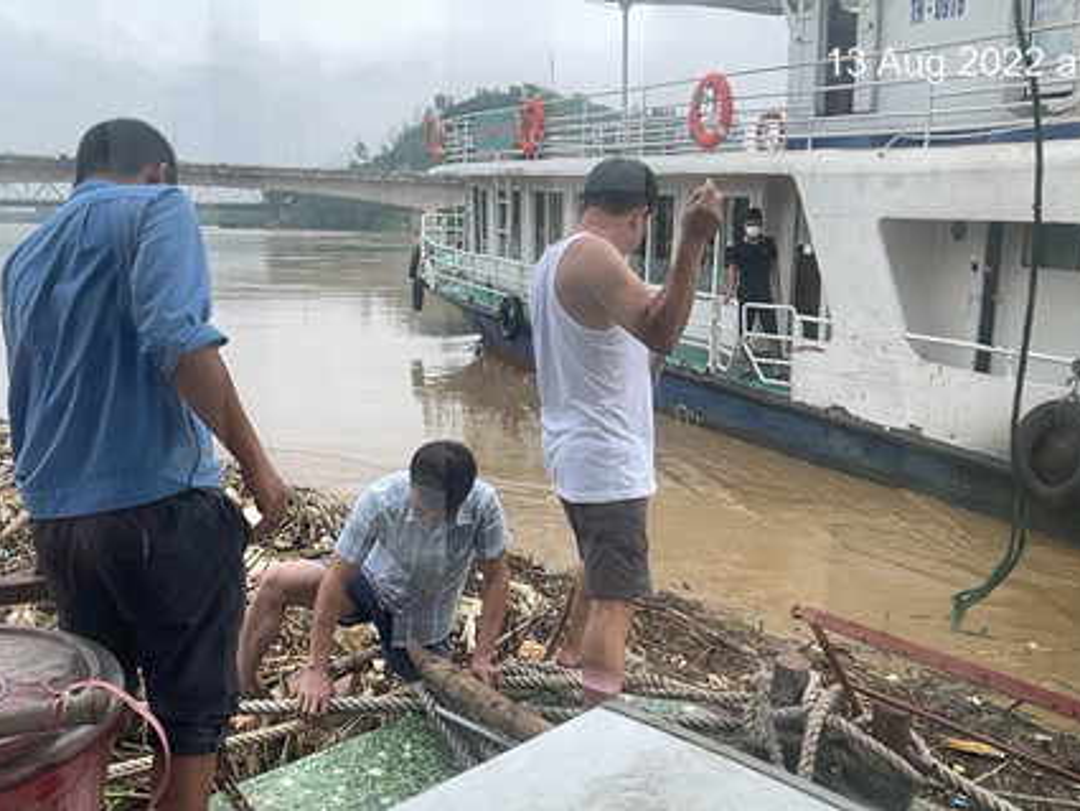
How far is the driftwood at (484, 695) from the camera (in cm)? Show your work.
Opposite edges: (410, 647), (544, 732)
Actual size ≈ 37.4 cm
Apparent size = √((544 − 410)² + (732 − 647)²) = 159 px
Focal length ≈ 1000 px
Distance from the camera = focal length × actual size / apparent size = 1000 × 37.4 / 159 = 235.2 cm
